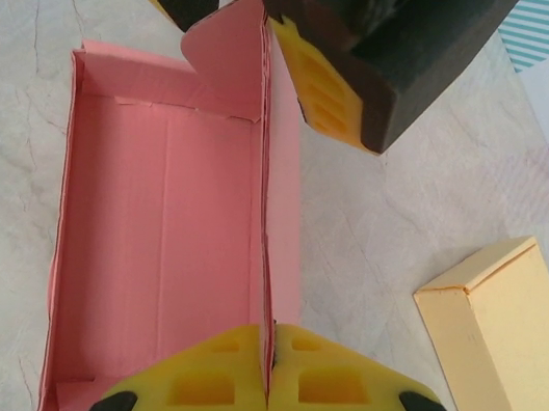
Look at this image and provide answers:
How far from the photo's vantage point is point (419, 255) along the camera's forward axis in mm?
318

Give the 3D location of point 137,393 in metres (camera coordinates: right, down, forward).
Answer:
(-0.021, 0.029, 0.062)

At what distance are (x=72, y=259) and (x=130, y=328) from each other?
0.043 metres

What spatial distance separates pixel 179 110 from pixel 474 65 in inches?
13.40

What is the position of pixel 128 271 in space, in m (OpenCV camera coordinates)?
(-0.073, 0.033, 0.202)

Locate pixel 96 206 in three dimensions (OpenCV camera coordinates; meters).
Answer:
(-0.089, 0.000, 0.201)

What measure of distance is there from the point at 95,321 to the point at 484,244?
12.56 inches

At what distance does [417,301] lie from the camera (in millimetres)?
302

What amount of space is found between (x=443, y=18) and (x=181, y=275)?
18.2 cm

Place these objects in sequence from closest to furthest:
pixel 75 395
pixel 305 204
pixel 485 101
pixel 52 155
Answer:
pixel 75 395
pixel 52 155
pixel 305 204
pixel 485 101

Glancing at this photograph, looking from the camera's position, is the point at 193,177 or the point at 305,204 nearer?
the point at 193,177

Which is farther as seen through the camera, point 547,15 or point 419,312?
point 547,15

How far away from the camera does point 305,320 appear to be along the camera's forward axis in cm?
25.3

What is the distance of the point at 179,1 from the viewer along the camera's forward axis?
12.6 cm

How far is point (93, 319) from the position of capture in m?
0.191

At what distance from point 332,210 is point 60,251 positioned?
17.1cm

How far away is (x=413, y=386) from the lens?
6.5cm

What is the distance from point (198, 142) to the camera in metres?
0.228

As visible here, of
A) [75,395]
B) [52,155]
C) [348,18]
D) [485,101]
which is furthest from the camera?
[485,101]

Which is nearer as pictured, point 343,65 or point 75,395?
point 343,65

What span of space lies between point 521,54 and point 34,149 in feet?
1.625

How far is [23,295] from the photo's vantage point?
0.592 ft

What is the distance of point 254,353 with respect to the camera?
7.6 cm
